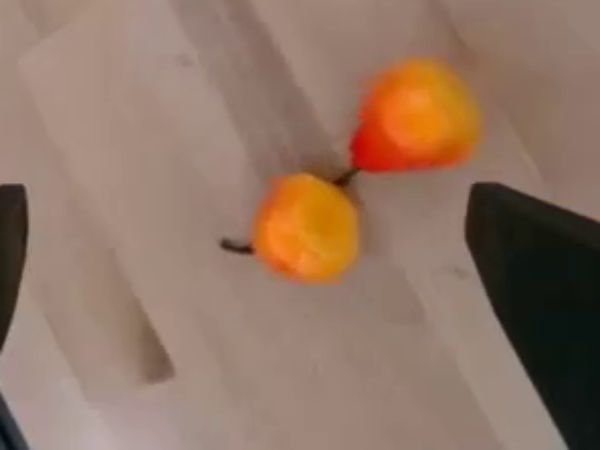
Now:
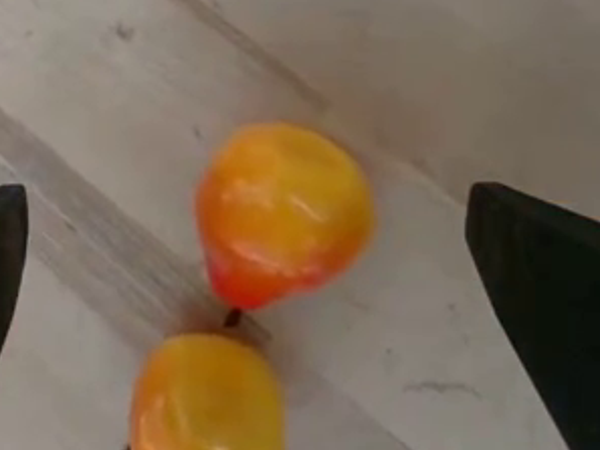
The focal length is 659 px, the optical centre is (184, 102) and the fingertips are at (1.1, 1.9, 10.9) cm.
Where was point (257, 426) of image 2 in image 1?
[341, 246]
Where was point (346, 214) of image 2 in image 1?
[458, 135]
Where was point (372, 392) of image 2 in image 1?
[417, 269]
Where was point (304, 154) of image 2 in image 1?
[450, 87]
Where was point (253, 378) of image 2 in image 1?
[343, 220]
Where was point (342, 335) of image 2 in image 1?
[411, 219]
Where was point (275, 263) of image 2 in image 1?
[408, 144]
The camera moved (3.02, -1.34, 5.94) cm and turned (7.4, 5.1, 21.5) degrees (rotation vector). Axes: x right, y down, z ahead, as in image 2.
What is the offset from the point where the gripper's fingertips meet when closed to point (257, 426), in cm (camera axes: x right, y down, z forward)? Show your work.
Same point in image 1: (341, 246)
Lens distortion: small
Corrected for the turn = (341, 246) rotated by (-7.4, -5.1, -21.5) degrees = (343, 274)
Shift in y = 274 − 426 = -152 px
Pixels from centre = 274 − 102 = 172 px
Depth = (focal length × move down − pixels from centre × move ahead) ÷ shift = (659 × (-1.34) − 172 × 5.94) ÷ (-152) = (-883.06 − 1021.68) ÷ (-152) = -1904.74 ÷ (-152) = 12.5 cm
Right of the camera = (x − centre x) × depth ÷ focal length = (257 − 184) × 12.5 ÷ 659 = 1.4 cm
Down from the camera = (y − centre y) × depth ÷ focal length = (426 − 102) × 12.5 ÷ 659 = 6.1 cm
From the fingertips = (right, down, depth) − fingertips = (1.4, 6.1, 12.5) − (1.1, 1.9, 10.9) = (0.3, 4.2, 1.6) cm
Between the fingers? no
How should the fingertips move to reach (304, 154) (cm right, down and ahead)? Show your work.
Same point in image 1: (450, 87)
Lens distortion: small
Corrected for the turn = (450, 87) rotated by (-7.4, -5.1, -21.5) degrees = (377, 87)
Shift in x = 377 − 304 = 73 px
Pixels from centre = 377 − 184 = 193 px
Depth = (focal length × move right − pixels from centre × move ahead) ÷ shift = (659 × 3.02 − 193 × 5.94) ÷ 73 = (1990.18 − 1146.42) ÷ 73 = 843.76 ÷ 73 = 11.6 cm
Right of the camera = (x − centre x) × depth ÷ focal length = (304 − 184) × 11.6 ÷ 659 = 2.1 cm
Down from the camera = (y − centre y) × depth ÷ focal length = (154 − 102) × 11.6 ÷ 659 = 0.9 cm
From the fingertips = (right, down, depth) − fingertips = (2.1, 0.9, 11.6) − (1.1, 1.9, 10.9) = (1.0, -1.0, 0.7) cm
Between the fingers? maybe
